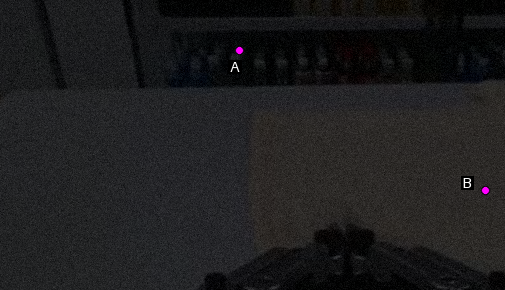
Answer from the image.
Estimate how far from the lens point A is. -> 1.51 m.
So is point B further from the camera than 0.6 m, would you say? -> No.
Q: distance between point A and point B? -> 1.20 m.
